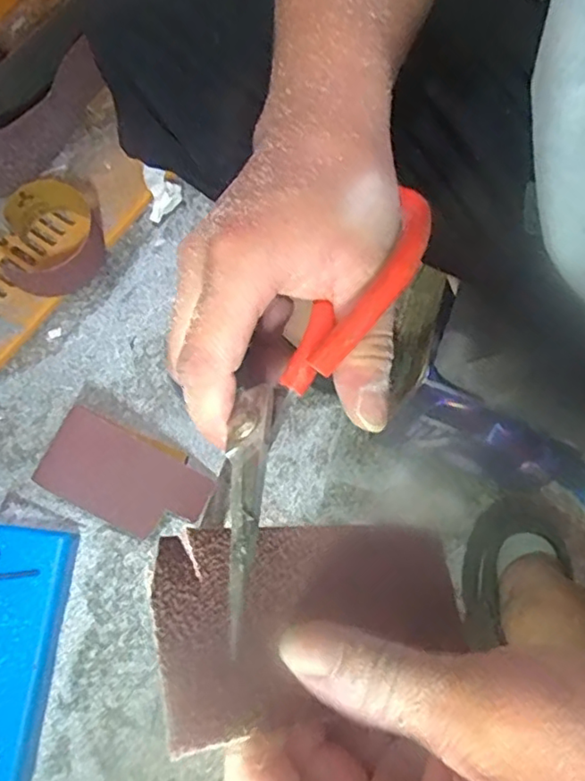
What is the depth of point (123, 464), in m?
0.663
